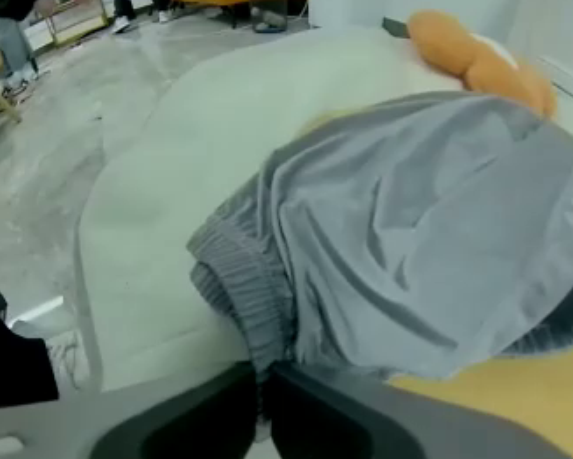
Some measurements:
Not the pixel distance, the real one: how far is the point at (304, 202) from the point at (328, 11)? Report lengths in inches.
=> About 58.0 in.
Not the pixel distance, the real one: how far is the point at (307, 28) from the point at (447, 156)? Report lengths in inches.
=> About 60.8 in.
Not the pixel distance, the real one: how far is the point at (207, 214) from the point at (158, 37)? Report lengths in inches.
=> About 76.7 in.
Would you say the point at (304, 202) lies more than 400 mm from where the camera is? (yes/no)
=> No.
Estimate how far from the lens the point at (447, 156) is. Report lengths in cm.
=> Close to 15.7 cm.
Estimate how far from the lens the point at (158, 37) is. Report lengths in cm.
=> Roughly 142.8 cm from the viewpoint.
